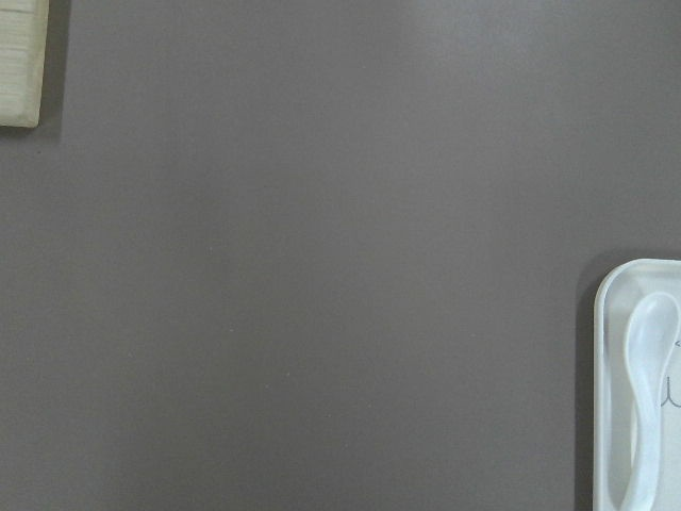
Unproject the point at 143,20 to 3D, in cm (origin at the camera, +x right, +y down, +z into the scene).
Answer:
(-12.6, -15.1, 31.4)

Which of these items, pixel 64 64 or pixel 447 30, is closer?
pixel 64 64

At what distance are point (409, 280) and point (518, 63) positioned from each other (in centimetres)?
16.9

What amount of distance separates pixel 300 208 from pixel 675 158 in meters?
0.27

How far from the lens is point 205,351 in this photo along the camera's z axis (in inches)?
12.05

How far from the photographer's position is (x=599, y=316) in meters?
0.33

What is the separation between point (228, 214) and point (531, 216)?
20.2 cm

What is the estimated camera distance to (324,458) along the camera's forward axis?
309 mm

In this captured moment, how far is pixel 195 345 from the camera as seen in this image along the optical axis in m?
0.31

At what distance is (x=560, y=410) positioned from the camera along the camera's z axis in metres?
0.33

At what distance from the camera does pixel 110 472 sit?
0.969 feet

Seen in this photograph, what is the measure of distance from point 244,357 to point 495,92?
0.24m

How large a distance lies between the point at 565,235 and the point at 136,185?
28.3 cm

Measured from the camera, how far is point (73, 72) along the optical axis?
30.8cm

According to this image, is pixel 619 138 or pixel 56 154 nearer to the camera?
pixel 56 154

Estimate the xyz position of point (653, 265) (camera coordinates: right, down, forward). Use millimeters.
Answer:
(212, 5, 334)

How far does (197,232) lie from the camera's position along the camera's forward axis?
0.31 meters

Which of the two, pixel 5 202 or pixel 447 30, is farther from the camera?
pixel 447 30

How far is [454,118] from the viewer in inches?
13.12

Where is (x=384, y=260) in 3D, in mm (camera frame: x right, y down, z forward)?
(29, 2, 322)

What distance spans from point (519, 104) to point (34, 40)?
0.31m
